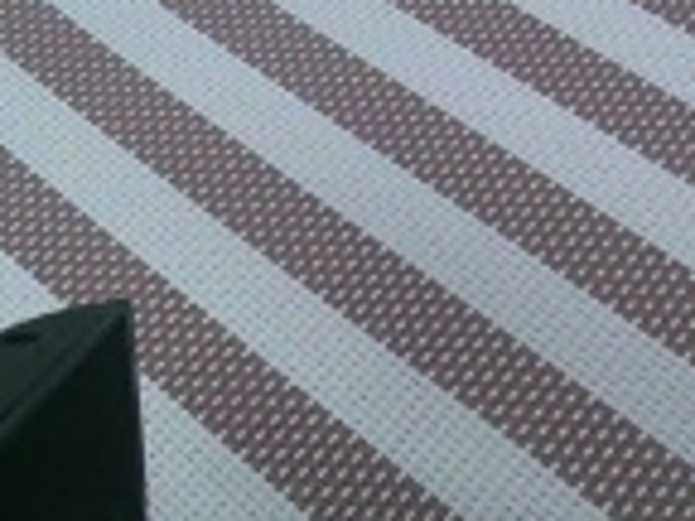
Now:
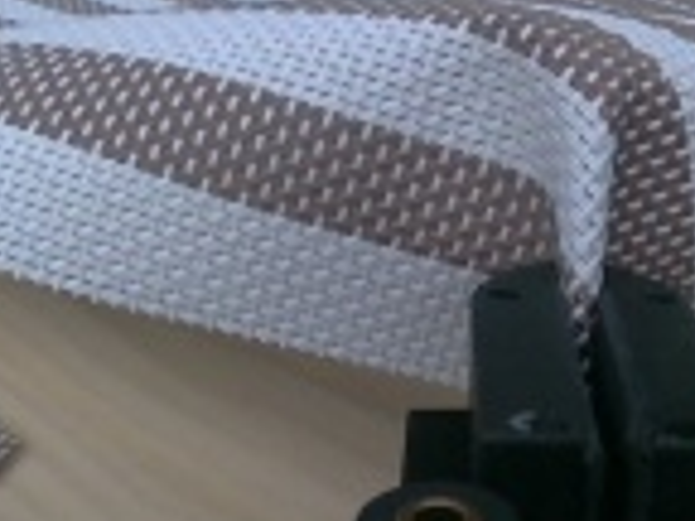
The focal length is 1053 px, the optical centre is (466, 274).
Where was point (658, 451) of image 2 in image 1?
on the gripper
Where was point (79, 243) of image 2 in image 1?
out of view
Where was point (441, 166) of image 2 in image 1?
out of view
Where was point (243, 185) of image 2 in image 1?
out of view
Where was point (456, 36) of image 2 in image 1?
out of view
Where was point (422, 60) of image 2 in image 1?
out of view
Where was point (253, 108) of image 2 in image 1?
out of view
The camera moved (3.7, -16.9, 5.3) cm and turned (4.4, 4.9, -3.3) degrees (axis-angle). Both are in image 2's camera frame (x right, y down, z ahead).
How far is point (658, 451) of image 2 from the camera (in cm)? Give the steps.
Same point in image 1: it moves with the camera, so can't triangulate
Depth ≈ 7.2 cm
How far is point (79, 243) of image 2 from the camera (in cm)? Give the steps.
Same point in image 1: out of view, so can't triangulate
Depth ≈ 13.2 cm
